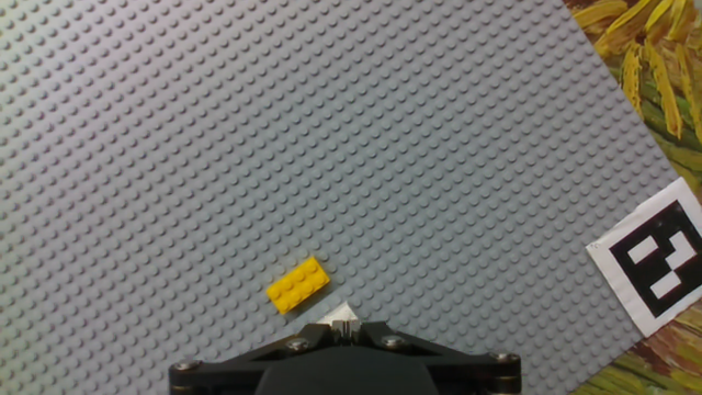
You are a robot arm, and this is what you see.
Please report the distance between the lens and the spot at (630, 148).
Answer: around 28.8 centimetres
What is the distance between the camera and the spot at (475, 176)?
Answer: around 28.3 centimetres
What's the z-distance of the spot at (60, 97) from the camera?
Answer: around 26.9 centimetres
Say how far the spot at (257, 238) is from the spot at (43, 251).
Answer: around 11.5 centimetres
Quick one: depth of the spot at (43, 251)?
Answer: around 27.0 centimetres
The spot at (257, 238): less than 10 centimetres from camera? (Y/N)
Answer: N
